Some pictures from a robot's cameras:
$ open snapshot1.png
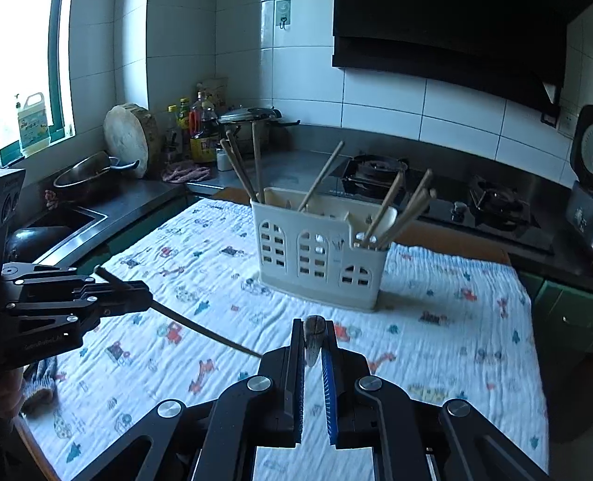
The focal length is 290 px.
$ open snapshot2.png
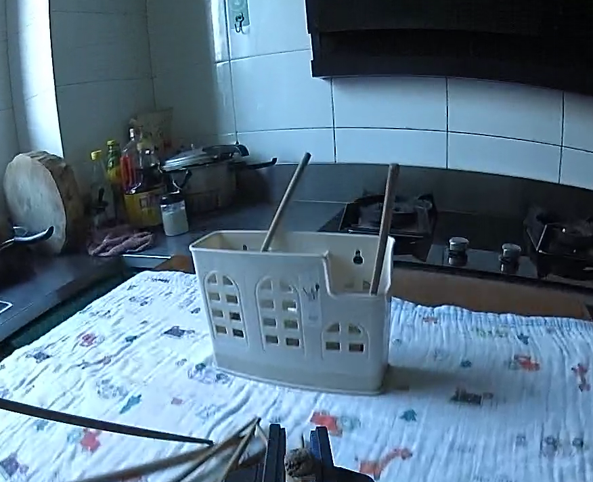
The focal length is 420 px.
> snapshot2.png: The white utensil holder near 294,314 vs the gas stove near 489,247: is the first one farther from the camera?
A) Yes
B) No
B) No
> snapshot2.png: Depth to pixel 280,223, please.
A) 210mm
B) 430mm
B) 430mm
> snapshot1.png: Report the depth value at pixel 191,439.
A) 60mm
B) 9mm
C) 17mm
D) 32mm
A) 60mm
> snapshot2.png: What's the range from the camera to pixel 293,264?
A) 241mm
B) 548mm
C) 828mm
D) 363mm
D) 363mm
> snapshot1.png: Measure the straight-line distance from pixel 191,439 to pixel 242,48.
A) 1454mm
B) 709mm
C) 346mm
A) 1454mm
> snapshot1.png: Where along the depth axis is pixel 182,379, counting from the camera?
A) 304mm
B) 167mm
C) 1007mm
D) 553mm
A) 304mm
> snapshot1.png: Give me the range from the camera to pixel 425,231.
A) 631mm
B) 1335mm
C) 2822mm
A) 631mm
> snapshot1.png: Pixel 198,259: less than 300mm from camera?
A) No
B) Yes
A) No
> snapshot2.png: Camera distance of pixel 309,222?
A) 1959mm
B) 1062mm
B) 1062mm
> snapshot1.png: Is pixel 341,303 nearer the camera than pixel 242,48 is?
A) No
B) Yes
B) Yes
